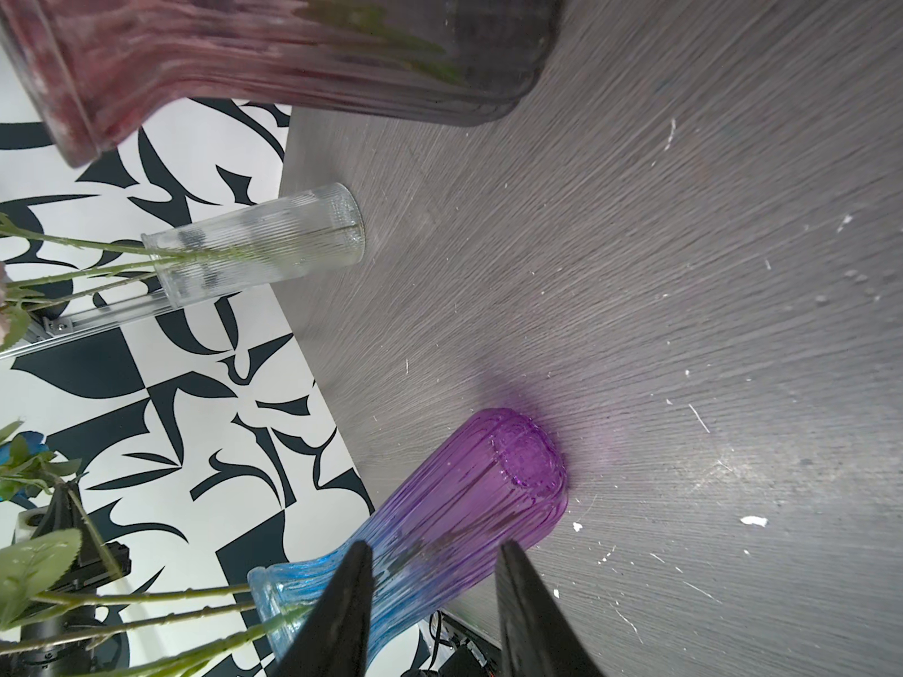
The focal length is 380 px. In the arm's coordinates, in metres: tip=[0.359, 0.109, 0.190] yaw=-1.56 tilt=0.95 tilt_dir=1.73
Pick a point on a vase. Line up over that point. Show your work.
Vase: at (485, 495)
Spot straight below the gripper: (727, 326)
Error right in the picture ≈ -0.076 m
Error up in the picture ≈ -0.144 m
Picture right, in the arm's axes = (cos(yaw), sin(yaw)) = (cos(-1.56), sin(-1.56)) = (0.011, -1.000)
Picture up, in the arm's axes = (-sin(yaw), cos(yaw)) = (1.000, 0.011)
Move = error right × picture right + error up × picture up = -0.076 × (0.011, -1.000) + (-0.144) × (1.000, 0.011) = (-0.145, 0.074) m
New position = tip + move = (0.359, 0.109) + (-0.145, 0.074) = (0.214, 0.183) m
Distance to move = √((-0.145)² + 0.074²) = 0.163 m
Lined up to begin with (within 0.02 m)? 0.163 ≥ 0.02, so no
